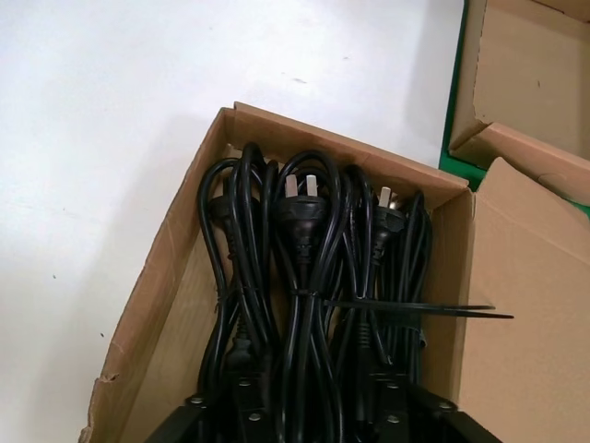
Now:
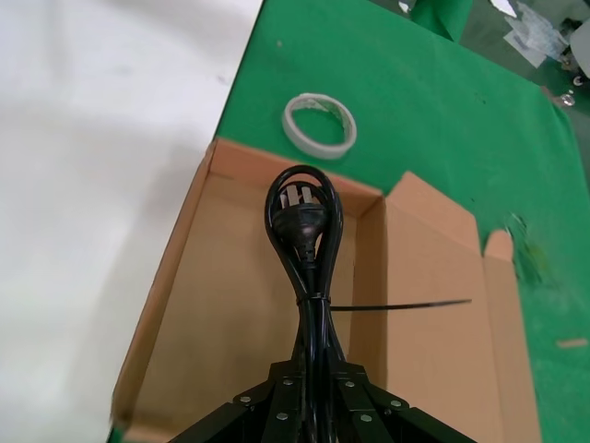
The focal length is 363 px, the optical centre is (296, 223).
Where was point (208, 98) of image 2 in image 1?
out of view
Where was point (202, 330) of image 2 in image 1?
[489, 101]
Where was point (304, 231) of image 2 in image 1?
moved
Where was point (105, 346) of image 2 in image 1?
[425, 99]
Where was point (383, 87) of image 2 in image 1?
out of view
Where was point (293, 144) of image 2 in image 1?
out of view
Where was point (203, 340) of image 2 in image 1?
[491, 107]
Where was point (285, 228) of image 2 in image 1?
moved
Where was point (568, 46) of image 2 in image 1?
out of view
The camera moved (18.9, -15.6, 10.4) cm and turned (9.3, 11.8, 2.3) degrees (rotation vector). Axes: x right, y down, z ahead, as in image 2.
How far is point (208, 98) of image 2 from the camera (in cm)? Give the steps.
Match in image 1: out of view, so can't triangulate
Estimated depth ~ 41.0 cm
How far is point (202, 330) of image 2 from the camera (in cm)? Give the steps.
Match in image 1: (489, 101)
Lens distortion: small
Without the rotation = (489, 101) rotated by (-9.3, -11.8, -2.3) degrees = (393, 165)
Parallax in x = 393 - 202 = 191 px
Pixels from centre = 393 - 296 = 97 px
Depth = (focal length * move right - pixels from centre * move ahead) / parallax = (363 * 18.9 - 97 * 10.4) / 191 = (6860.7 - 1008.8) / 191 = 5851.9 / 191 = 30.6 cm
